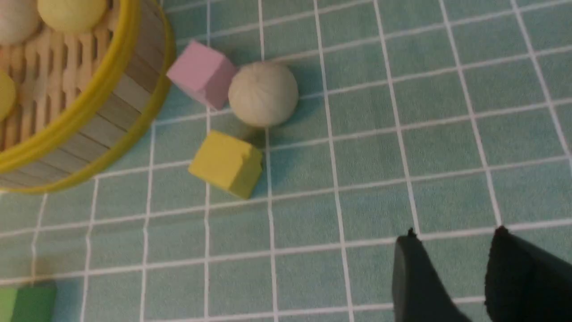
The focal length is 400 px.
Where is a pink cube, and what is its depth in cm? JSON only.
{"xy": [201, 73], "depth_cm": 30.5}
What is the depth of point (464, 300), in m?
0.241
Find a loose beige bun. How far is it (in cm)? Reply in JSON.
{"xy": [263, 94], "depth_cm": 28.3}
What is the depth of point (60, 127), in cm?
28.3
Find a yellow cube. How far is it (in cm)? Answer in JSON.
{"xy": [227, 163], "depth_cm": 27.2}
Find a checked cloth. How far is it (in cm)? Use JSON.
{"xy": [447, 134], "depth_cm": 27.7}
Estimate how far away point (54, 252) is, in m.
0.324
